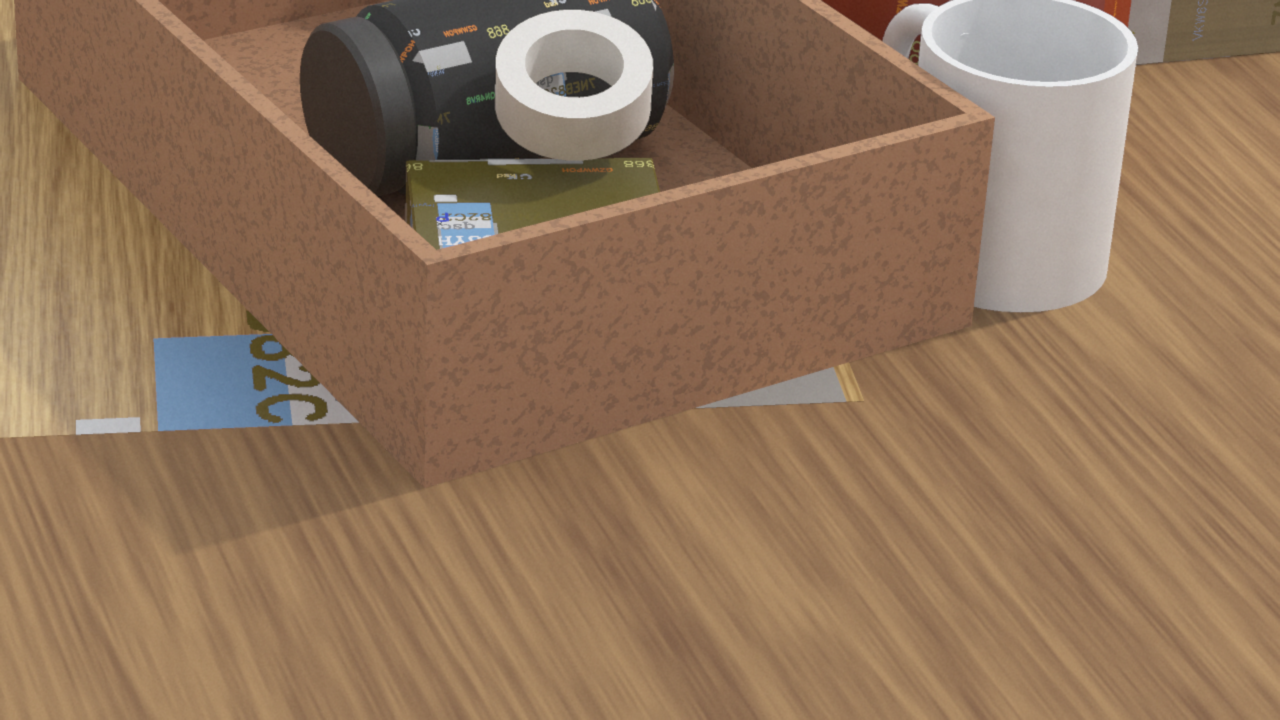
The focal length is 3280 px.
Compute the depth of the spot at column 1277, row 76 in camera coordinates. 122.2 cm
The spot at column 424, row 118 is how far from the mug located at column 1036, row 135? 19.8 cm
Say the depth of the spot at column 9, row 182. 110.7 cm
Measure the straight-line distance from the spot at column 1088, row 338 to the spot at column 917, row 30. 12.2 cm
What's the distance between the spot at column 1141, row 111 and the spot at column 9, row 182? 40.5 cm
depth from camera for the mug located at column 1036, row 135 103.0 cm
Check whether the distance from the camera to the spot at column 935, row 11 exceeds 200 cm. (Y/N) N
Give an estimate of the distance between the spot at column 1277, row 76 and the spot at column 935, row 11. 21.2 cm
